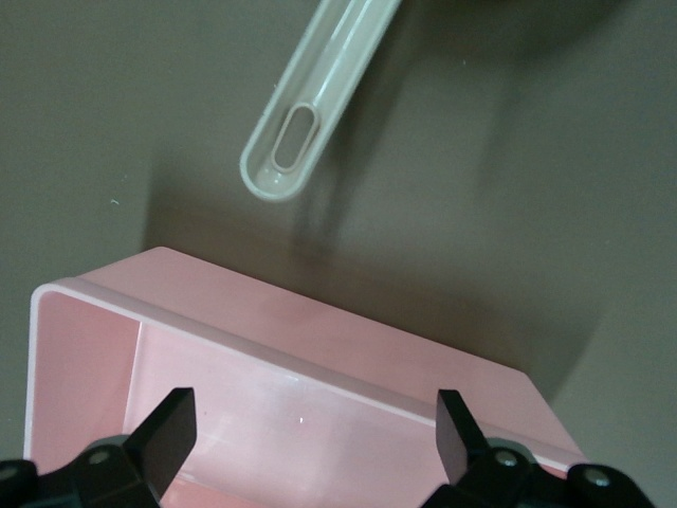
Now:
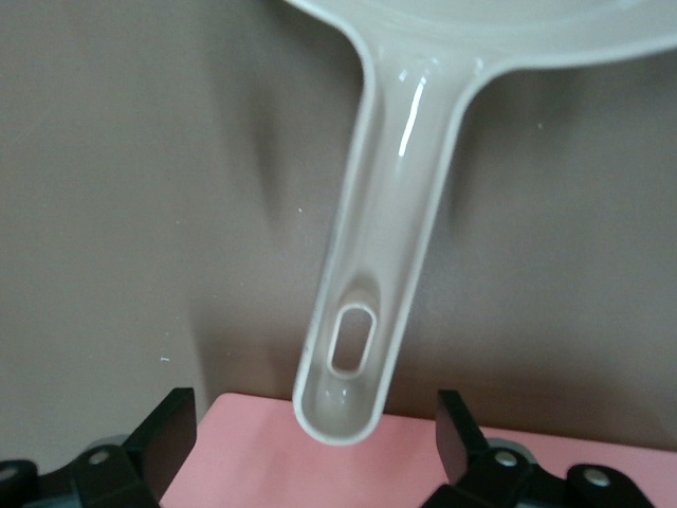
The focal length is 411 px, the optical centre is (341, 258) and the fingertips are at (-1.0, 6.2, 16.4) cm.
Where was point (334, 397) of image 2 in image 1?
[271, 175]
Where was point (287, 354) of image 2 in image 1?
[226, 217]
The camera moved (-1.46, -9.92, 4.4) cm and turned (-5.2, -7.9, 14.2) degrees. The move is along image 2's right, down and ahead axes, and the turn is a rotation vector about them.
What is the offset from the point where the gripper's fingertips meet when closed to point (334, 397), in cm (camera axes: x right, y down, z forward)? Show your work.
Match in image 1: (271, 175)
Lens distortion: small
Without the rotation = (271, 175) rotated by (5.2, 7.9, -14.2) degrees = (304, 150)
Disparity in y = 150 - 397 = -247 px
Pixels from centre = 150 - 258 = -108 px
Depth = (focal length * move down - pixels from centre * move ahead) / disparity = (411 * (-9.92) - (-108) * 4.4) / (-247) = (-4077.12 - (-475.2)) / (-247) = -3601.92 / (-247) = 14.6 cm
Right of the camera = (x - centre x) * depth / focal length = (334 - 341) * 14.6 / 411 = -0.2 cm
Down from the camera = (y - centre y) * depth / focal length = (397 - 258) * 14.6 / 411 = 4.9 cm
Offset = (right, down, depth) - fingertips = (-0.2, 4.9, 14.6) - (-1.0, 6.2, 16.4) = (0.8, -1.3, -1.8) cm
Between the fingers? maybe
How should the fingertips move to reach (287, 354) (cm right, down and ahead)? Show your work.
Match in image 1: (226, 217)
Lens distortion: small
Without the rotation = (226, 217) rotated by (5.2, 7.9, -14.2) degrees = (273, 203)
Disparity in y = 203 - 354 = -151 px
Pixels from centre = 203 - 258 = -55 px
Depth = (focal length * move down - pixels from centre * move ahead) / disparity = (411 * (-9.92) - (-55) * 4.4) / (-151) = (-4077.12 - (-242)) / (-151) = -3835.12 / (-151) = 25.4 cm
Right of the camera = (x - centre x) * depth / focal length = (287 - 341) * 25.4 / 411 = -3.3 cm
Down from the camera = (y - centre y) * depth / focal length = (354 - 258) * 25.4 / 411 = 5.9 cm
Offset = (right, down, depth) - fingertips = (-3.3, 5.9, 25.4) - (-1.0, 6.2, 16.4) = (-2.3, -0.3, 9.0) cm
Between the fingers? no
